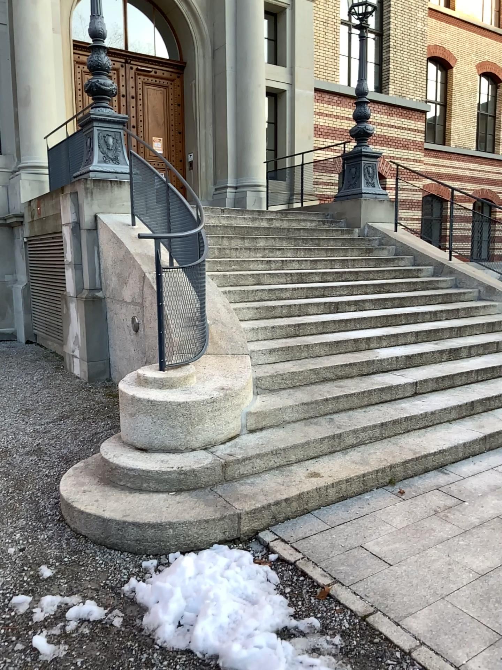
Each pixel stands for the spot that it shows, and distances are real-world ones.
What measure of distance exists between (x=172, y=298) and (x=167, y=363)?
480 millimetres

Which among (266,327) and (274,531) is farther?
(266,327)

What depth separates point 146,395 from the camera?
3.39 m

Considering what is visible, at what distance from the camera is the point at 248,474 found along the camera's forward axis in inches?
133

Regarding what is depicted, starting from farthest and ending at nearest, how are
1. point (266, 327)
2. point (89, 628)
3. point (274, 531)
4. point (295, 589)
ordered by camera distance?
point (266, 327) → point (274, 531) → point (295, 589) → point (89, 628)

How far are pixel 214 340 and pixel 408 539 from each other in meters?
2.09

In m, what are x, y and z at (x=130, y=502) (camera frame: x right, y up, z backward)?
(-0.65, -0.96, -3.04)

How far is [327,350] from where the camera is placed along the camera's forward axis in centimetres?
489

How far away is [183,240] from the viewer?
3.81m

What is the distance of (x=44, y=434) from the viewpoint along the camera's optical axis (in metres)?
4.46

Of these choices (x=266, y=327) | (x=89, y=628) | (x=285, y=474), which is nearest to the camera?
(x=89, y=628)

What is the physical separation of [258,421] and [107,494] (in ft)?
3.78

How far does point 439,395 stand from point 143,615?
3085 millimetres

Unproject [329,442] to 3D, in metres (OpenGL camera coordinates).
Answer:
(0.54, -0.78, -3.78)

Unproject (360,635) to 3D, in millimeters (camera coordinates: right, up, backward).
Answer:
(453, -1259, -2262)

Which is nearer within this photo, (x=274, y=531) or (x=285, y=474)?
(x=274, y=531)

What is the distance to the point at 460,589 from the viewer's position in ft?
8.32

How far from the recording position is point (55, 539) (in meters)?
2.99

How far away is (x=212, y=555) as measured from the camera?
275 centimetres

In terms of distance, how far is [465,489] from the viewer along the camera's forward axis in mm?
3512

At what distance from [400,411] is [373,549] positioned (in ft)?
5.24

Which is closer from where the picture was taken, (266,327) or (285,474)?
(285,474)

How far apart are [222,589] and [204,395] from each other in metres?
1.29
